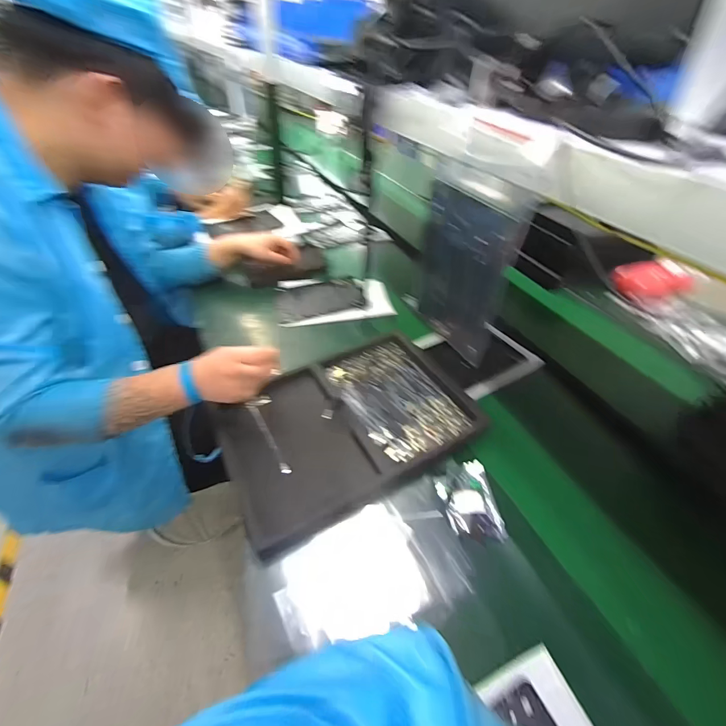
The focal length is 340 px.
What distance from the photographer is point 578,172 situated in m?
0.325

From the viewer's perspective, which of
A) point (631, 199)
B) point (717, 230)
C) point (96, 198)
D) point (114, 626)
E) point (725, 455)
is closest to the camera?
point (717, 230)

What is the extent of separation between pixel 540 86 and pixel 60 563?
1.532 meters

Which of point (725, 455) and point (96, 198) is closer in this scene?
point (725, 455)

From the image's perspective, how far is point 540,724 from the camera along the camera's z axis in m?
0.358

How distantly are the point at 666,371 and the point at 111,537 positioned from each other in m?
1.542

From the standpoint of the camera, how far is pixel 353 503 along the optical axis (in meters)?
0.517

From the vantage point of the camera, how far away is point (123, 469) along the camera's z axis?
0.703 metres

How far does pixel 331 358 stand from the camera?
0.724 meters

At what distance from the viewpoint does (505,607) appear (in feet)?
1.435

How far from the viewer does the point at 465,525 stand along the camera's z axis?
0.502 meters

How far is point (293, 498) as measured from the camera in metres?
0.519

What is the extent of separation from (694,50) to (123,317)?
840 mm

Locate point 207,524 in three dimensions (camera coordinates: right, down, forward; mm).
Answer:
(-505, 525, 1110)

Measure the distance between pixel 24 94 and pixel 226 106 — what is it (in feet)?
3.808

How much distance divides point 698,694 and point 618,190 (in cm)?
55.1

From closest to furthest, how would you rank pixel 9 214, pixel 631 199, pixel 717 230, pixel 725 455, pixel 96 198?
pixel 717 230
pixel 631 199
pixel 9 214
pixel 725 455
pixel 96 198

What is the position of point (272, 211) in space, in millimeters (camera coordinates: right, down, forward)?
(-310, -519, 1166)

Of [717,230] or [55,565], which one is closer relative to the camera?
[717,230]

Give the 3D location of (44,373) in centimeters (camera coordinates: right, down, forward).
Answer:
(-48.8, 1.6, 52.2)

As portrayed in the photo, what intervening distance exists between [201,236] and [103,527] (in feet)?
2.730

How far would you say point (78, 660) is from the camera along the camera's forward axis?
2.901ft

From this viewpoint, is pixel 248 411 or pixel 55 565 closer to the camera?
pixel 248 411
